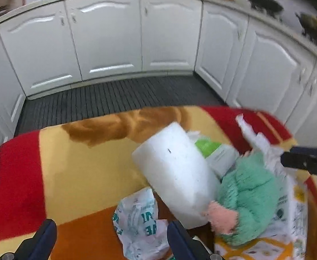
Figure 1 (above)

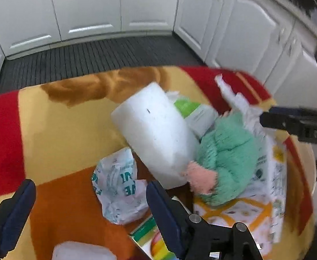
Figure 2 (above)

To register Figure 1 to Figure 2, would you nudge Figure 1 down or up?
up
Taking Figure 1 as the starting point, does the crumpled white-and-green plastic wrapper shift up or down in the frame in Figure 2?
up
